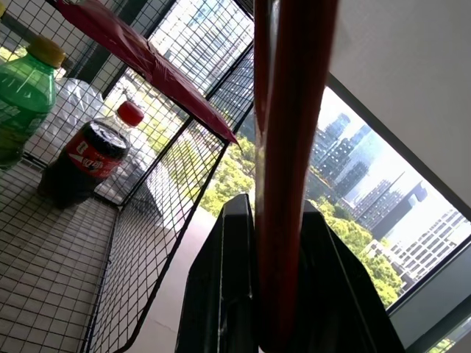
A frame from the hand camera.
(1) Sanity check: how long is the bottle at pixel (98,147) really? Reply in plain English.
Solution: Lengthwise, the bottle at pixel (98,147) comes in at around 153 millimetres.
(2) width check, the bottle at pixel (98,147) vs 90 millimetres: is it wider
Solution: No
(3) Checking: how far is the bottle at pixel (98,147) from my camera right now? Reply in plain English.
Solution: The scene depth at the bottle at pixel (98,147) is 325 millimetres.
